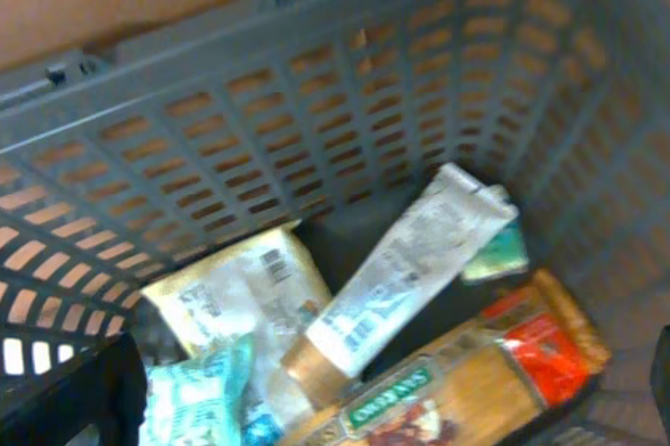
Sideways move to line up with the grey perforated plastic basket seen at 476,45, please. No need to be exact. Write numbers in words. Answer: Five centimetres to the right.
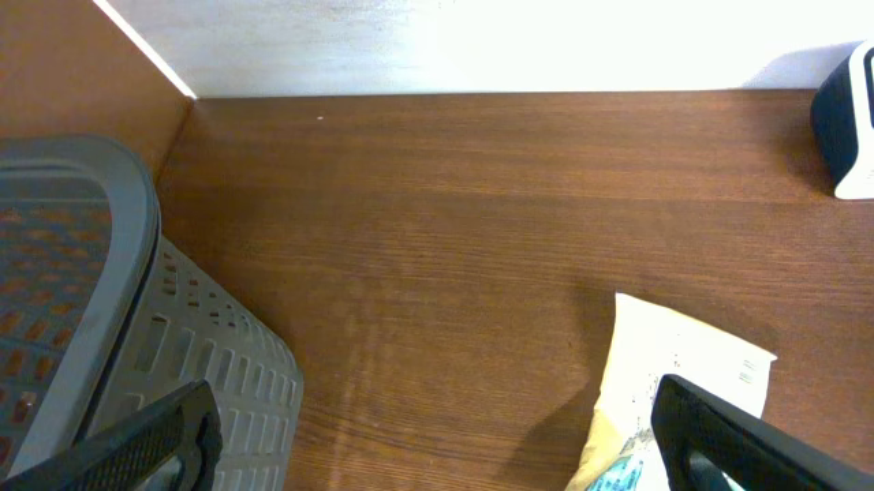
Sideways move to line up with the grey perforated plastic basket seen at 104,328, please. No need to be exact. Write numbers in words. Answer: Thirteen centimetres to the left.
